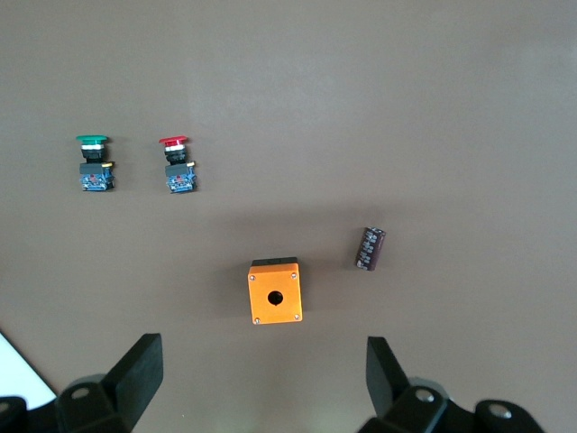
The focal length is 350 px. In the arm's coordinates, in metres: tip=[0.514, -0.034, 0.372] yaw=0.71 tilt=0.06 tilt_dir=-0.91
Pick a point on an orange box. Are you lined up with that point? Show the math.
Orange box: pixel (273, 277)
Spot straight below the gripper: (281, 214)
Error right in the picture ≈ -0.012 m
Error up in the picture ≈ -0.080 m
Picture right, in the arm's axes = (cos(yaw), sin(yaw)) = (cos(0.71), sin(0.71)) = (0.758, 0.652)
Picture up, in the arm's axes = (-sin(yaw), cos(yaw)) = (-0.652, 0.758)
Move = error right × picture right + error up × picture up = -0.012 × (0.758, 0.652) + (-0.080) × (-0.652, 0.758) = (0.043, -0.068) m
Goal = tip + move = (0.514, -0.034) + (0.043, -0.068) = (0.557, -0.102) m
Length of the move = √(0.043² + (-0.068)²) = 0.080 m
Lined up (within 0.02 m)? 0.080 ≥ 0.02, so no
